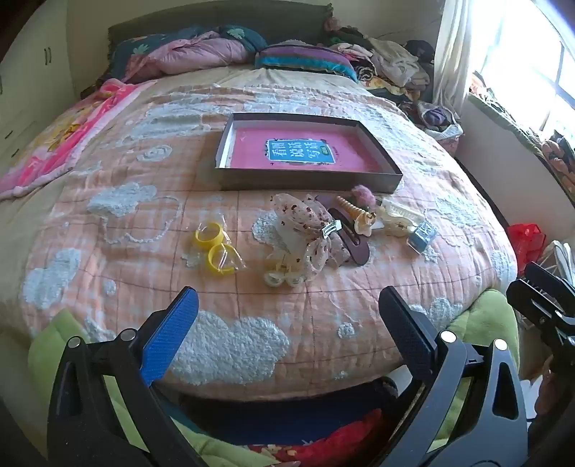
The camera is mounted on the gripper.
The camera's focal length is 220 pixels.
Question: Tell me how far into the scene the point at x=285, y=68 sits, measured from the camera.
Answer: 103.3 centimetres

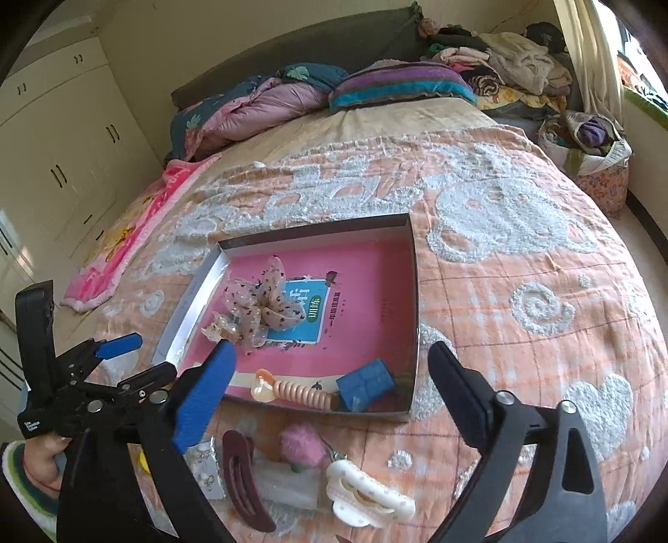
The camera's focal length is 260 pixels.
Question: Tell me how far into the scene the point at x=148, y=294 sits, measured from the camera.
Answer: 42.6 centimetres

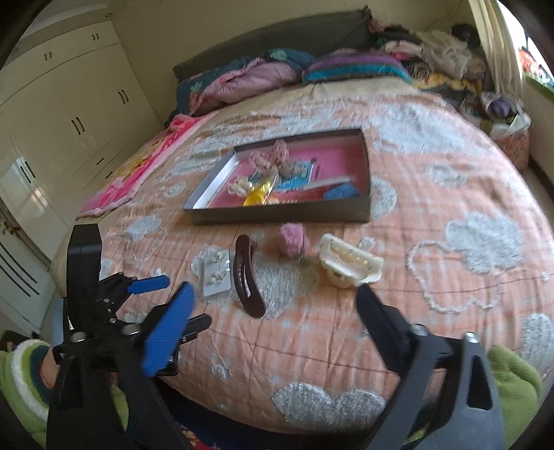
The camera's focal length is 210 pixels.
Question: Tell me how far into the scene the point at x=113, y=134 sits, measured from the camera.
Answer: 182.7 centimetres

